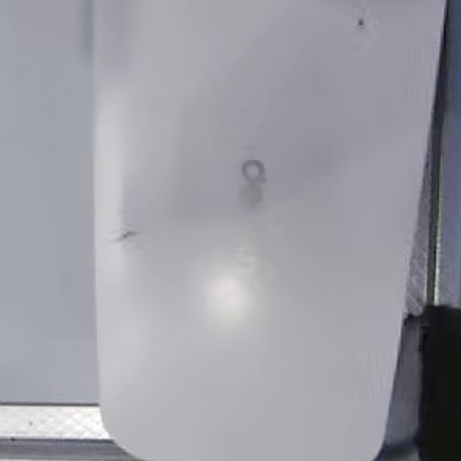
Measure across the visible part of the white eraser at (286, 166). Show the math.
Physical size ≈ 6.0 cm
Edges: (94, 166), (424, 166)
Size in the image = 424 − 94 = 330 px
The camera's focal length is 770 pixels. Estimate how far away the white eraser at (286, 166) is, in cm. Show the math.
Depth = focal length × physical size ÷ size in the image = 770 × 6.0 ÷ 330 = 14.0 cm
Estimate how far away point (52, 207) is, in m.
0.190
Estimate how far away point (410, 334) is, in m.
0.181
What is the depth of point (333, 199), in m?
0.141
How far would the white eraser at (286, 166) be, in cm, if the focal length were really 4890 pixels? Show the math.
Depth = focal length × physical size ÷ size in the image = 4890 × 6.0 ÷ 330 = 88.9 cm
